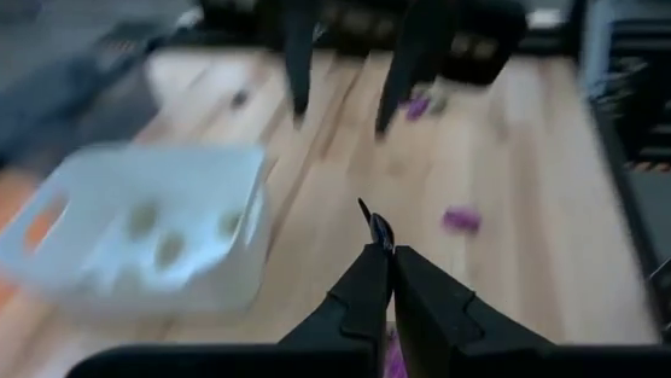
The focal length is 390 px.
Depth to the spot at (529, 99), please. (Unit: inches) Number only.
19.7
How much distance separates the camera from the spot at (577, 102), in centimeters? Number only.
48.7
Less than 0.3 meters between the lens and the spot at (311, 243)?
no
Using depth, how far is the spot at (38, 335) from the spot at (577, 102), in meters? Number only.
0.628
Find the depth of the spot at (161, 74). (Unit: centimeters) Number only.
67.5
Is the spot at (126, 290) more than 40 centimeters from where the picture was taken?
no
